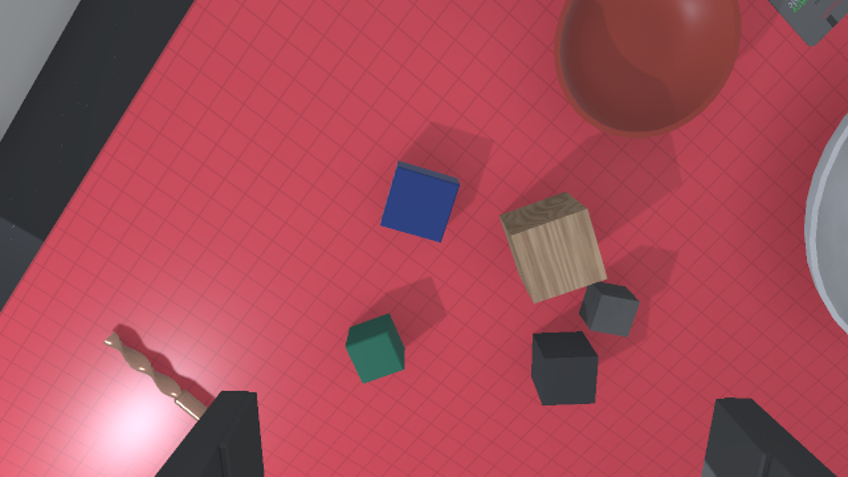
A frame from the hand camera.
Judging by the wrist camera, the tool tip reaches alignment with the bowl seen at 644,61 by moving up.
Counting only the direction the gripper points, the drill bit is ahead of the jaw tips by 19.9 centimetres.
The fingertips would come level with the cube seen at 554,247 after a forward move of 17.4 centimetres.
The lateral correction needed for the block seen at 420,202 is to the left.
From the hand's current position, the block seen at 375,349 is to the left.
